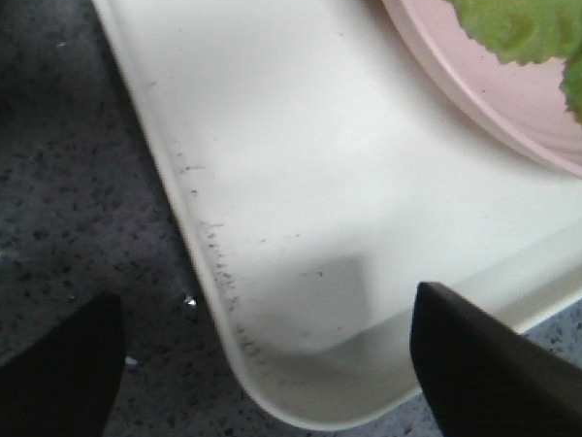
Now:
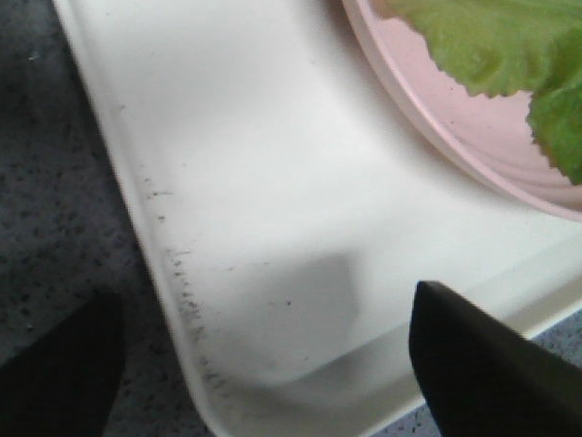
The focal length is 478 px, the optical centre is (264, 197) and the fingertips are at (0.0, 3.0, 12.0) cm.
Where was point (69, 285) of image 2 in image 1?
[108, 258]
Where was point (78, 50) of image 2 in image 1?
[109, 27]
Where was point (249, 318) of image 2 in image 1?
[282, 288]
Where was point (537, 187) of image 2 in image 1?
[572, 156]
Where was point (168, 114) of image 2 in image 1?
[198, 89]
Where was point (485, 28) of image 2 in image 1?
out of view
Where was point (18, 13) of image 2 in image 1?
out of view
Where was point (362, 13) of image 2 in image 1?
out of view
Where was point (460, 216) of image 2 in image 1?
[489, 189]
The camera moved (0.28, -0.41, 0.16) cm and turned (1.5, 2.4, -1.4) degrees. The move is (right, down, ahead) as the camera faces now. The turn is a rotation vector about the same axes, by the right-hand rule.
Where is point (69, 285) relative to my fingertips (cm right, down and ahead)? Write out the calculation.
Match in image 1: (108, 258)
Lens distortion: small
Corrected for the turn = (108, 258) rotated by (-1.5, -2.4, 1.4) degrees = (83, 268)
Parallax in y = 268 - 285 = -17 px
Pixels from centre = 268 - 197 = 71 px
Depth = (focal length · move down - pixels from centre · move ahead) / parallax = (478 · (-0.41) - 71 · 0.16) / (-17) = (-195.98 - 11.36) / (-17) = -207.34 / (-17) = 12.2 cm
Right of the camera = (x - centre x) · depth / focal length = (69 - 264) · 12.2 / 478 = -5.0 cm
Down from the camera = (y - centre y) · depth / focal length = (285 - 197) · 12.2 / 478 = 2.2 cm
Offset = (right, down, depth) - fingertips = (-5.0, 2.2, 12.2) - (0.0, 3.0, 12.0) = (-5.0, -0.8, 0.2) cm
Between the fingers? maybe
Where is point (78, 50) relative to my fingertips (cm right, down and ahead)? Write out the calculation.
Match in image 1: (109, 27)
Lens distortion: small
Corrected for the turn = (109, 27) rotated by (-1.5, -2.4, 1.4) degrees = (92, 35)
Parallax in y = 35 - 50 = -15 px
Pixels from centre = 35 - 197 = -162 px
Depth = (focal length · move down - pixels from centre · move ahead) / parallax = (478 · (-0.41) - (-162) · 0.16) / (-15) = (-195.98 - (-25.92)) / (-15) = -170.06 / (-15) = 11.3 cm
Right of the camera = (x - centre x) · depth / focal length = (78 - 264) · 11.3 / 478 = -4.4 cm
Down from the camera = (y - centre y) · depth / focal length = (50 - 197) · 11.3 / 478 = -3.5 cm
Offset = (right, down, depth) - fingertips = (-4.4, -3.5, 11.3) - (0.0, 3.0, 12.0) = (-4.4, -6.5, -0.7) cm
Between the fingers? no
